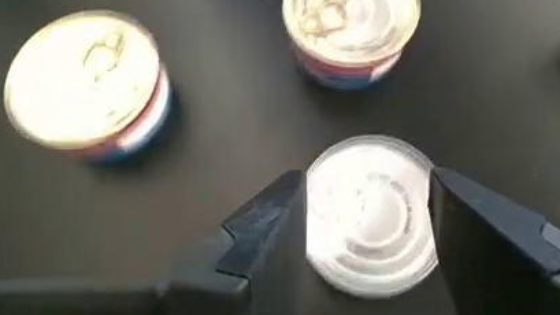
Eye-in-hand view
**How far apart are the fingertips and the pale-lidded tin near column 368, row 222?**
roughly 13.8 cm

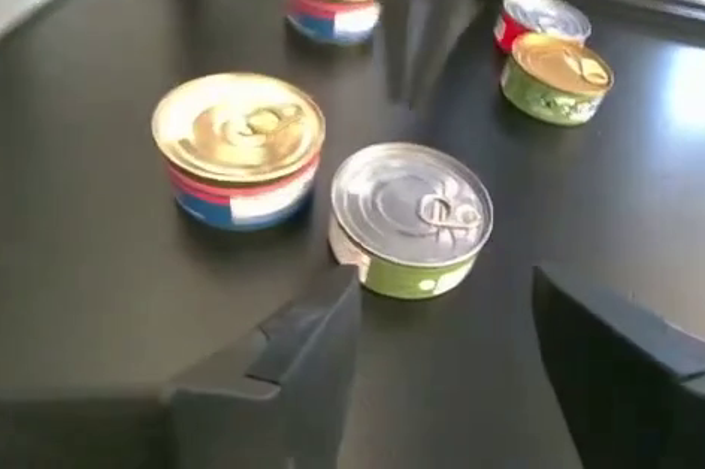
**How far apart are the fingertips and the tins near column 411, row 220?**
roughly 12.4 cm

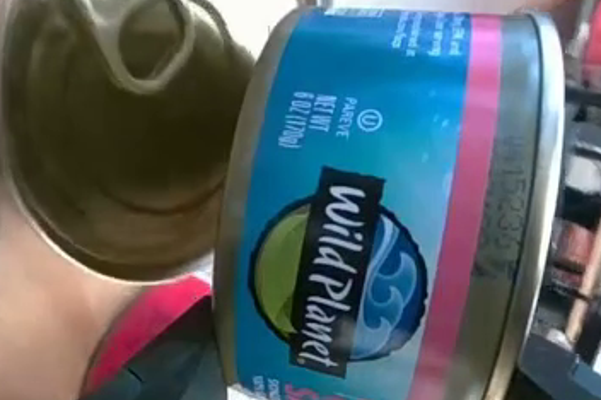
**How far apart are the fingertips and the blue-labelled can near column 390, row 224?**
roughly 3.7 cm

